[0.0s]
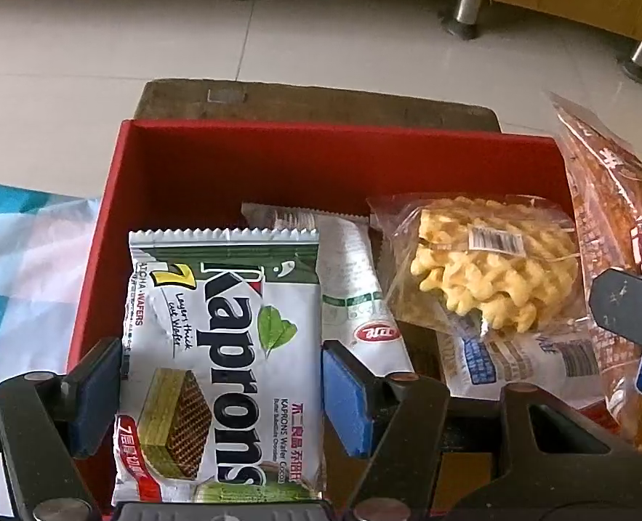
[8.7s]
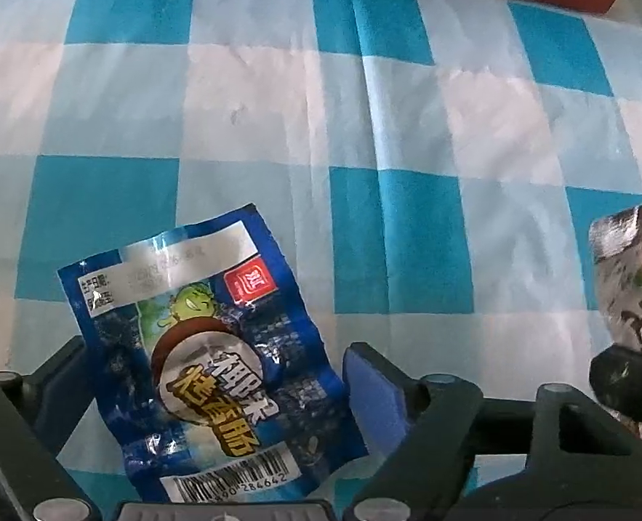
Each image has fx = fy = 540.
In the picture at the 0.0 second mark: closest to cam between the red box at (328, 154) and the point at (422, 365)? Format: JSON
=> {"result": "point at (422, 365)"}
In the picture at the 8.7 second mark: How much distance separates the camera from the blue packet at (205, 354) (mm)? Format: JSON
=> {"result_mm": 139}
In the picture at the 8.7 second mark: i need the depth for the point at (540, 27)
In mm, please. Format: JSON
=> {"result_mm": 261}
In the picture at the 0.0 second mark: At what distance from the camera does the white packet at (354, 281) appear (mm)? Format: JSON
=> {"result_mm": 235}
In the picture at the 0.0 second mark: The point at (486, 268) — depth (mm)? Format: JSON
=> {"result_mm": 226}
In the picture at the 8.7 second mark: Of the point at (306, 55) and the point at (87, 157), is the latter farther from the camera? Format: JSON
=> {"result": false}
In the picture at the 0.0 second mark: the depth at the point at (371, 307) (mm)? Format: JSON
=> {"result_mm": 223}
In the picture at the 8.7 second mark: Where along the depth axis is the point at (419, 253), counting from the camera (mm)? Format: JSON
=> {"result_mm": 201}
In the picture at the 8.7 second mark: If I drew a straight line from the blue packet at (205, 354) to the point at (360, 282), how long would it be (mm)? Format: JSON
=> {"result_mm": 71}
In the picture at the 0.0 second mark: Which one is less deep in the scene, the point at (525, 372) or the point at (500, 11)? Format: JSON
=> {"result": "point at (525, 372)"}
